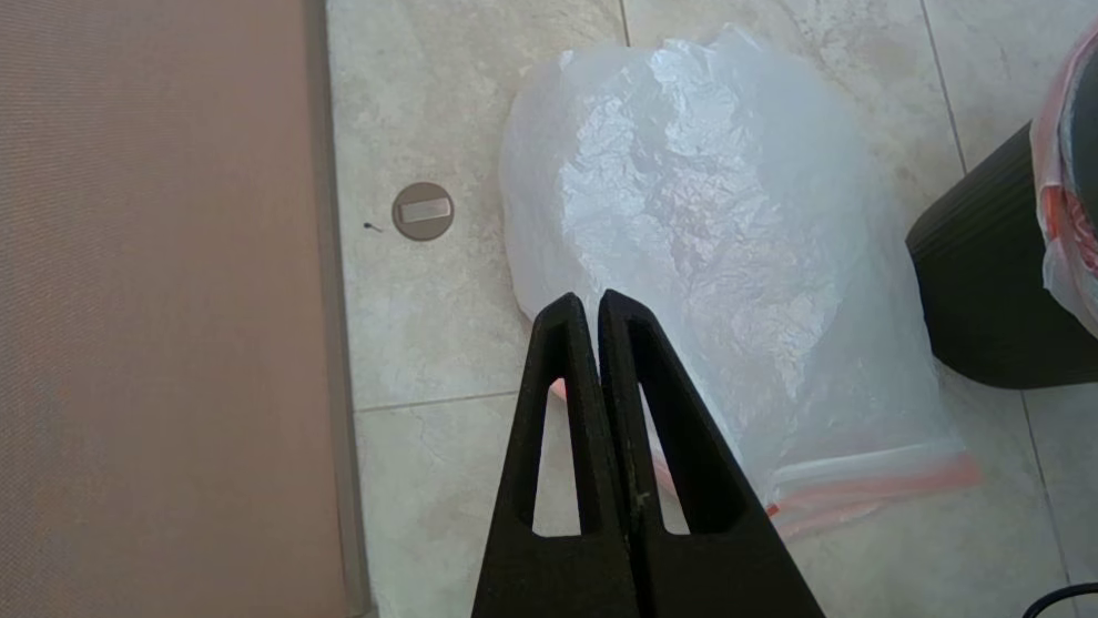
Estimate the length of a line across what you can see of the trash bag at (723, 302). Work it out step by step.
True size ≈ 41.7 cm
Opposite edges: (653, 49), (787, 532)
Apparent size = sqrt((787 - 653)^2 + (532 - 49)^2) = 501 px
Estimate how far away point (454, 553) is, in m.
0.630
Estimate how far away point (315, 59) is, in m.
0.683
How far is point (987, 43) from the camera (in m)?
0.756
